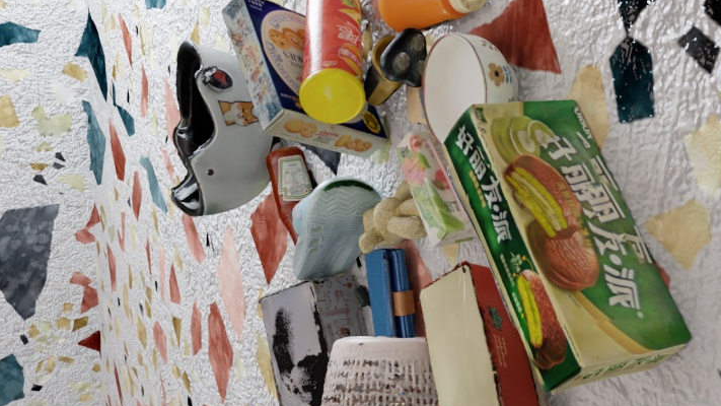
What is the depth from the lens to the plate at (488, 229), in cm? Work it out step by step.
Opposite edges: (452, 159), (526, 329)
True size parallel to the image plane ≈ 17.0 cm
Size in pixels = √((526 − 452)² + (329 − 159)²) = 185 px
Focal length ≈ 930 px
Depth = focal length × true size / size in pixels = 930 × 17.0 / 185 = 85.5 cm
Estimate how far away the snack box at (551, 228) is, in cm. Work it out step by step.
Opposite edges: (498, 102), (628, 374)
True size parallel to the image plane ≈ 24.7 cm
Size in pixels = √((628 − 498)² + (374 − 102)²) = 301 px
Depth = focal length × true size / size in pixels = 930 × 24.7 / 301 = 76.3 cm
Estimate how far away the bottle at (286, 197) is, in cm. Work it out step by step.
Opposite edges: (280, 146), (296, 243)
True size parallel to the image plane ≈ 14.4 cm
Size in pixels = √((296 − 280)² + (243 − 146)²) = 98 px
Depth = focal length × true size / size in pixels = 930 × 14.4 / 98 = 136.7 cm
